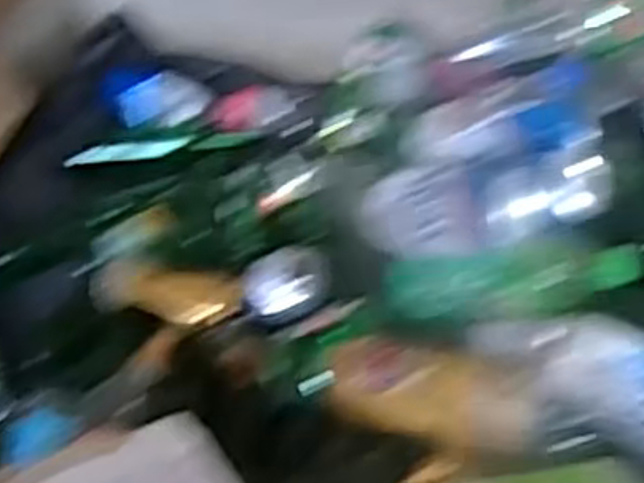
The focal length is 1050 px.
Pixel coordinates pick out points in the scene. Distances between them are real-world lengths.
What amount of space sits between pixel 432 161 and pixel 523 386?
23.0cm

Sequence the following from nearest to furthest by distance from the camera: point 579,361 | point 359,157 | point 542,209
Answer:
1. point 579,361
2. point 542,209
3. point 359,157

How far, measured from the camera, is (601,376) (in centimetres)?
79.3

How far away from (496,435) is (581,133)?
0.279m

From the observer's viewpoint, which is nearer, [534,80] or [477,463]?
[477,463]

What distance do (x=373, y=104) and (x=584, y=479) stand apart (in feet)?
2.165

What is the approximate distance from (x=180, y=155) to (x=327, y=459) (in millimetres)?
648

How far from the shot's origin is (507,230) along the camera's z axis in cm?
87.5

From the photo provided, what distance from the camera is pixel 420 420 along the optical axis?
32.39 inches

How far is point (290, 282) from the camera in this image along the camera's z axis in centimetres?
100.5

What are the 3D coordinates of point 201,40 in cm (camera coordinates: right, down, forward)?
(-17.7, -29.5, 151.7)

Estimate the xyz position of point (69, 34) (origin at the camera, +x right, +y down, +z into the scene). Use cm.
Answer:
(-35.5, -29.1, 144.8)

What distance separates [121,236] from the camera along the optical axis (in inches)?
50.15

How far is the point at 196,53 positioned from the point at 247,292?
2.041 ft

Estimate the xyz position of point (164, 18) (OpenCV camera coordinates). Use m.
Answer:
(-0.228, -0.323, 1.492)

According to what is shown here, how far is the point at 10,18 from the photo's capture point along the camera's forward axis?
1373 millimetres

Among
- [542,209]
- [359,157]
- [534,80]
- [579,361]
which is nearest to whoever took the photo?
[579,361]

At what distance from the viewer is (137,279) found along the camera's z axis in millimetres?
1124

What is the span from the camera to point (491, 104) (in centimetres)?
98.5

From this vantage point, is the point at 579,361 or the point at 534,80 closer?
the point at 579,361

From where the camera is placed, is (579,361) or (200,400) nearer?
(579,361)

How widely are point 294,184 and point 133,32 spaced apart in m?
0.437

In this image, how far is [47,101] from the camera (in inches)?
56.21
